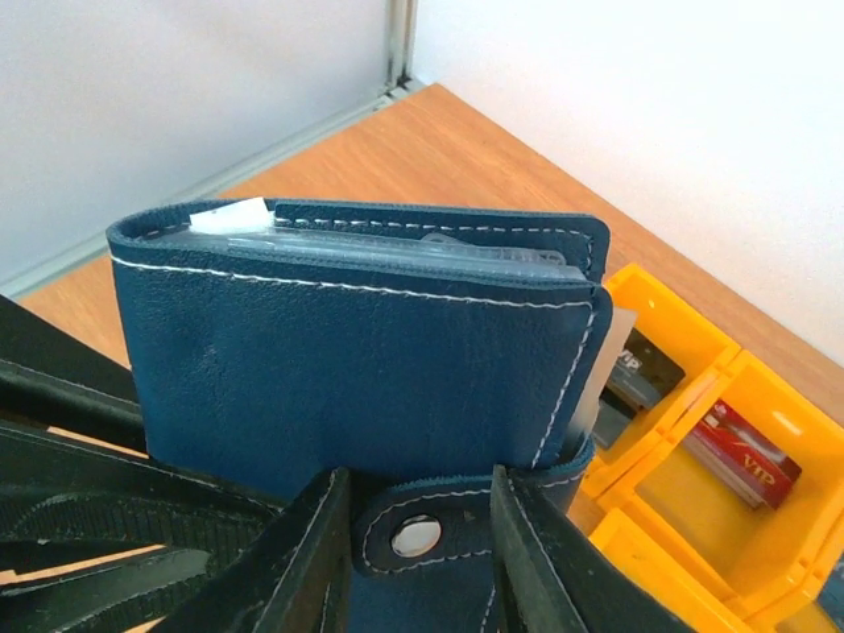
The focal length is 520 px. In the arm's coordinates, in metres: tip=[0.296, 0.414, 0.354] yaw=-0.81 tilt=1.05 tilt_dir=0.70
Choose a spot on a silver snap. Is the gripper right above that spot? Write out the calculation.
Silver snap: pixel (417, 534)
Going straight down, the gripper lands at: (421, 496)
Offset right in the image ≈ -0.001 m
Offset up in the image ≈ -0.006 m
Image right, in the arm's axes = (cos(yaw), sin(yaw)) = (cos(-0.81), sin(-0.81)) = (0.689, -0.724)
Image up, in the arm's axes = (-sin(yaw), cos(yaw)) = (0.724, 0.689)
Move = offset right × image right + offset up × image up = -0.001 × (0.689, -0.724) + (-0.006) × (0.724, 0.689) = (-0.005, -0.003) m
New position = tip + move = (0.296, 0.414) + (-0.005, -0.003) = (0.291, 0.411) m
Distance to move = √((-0.005)² + (-0.003)²) = 0.006 m
Lined up (within 0.02 m)? 0.006 < 0.02, so yes
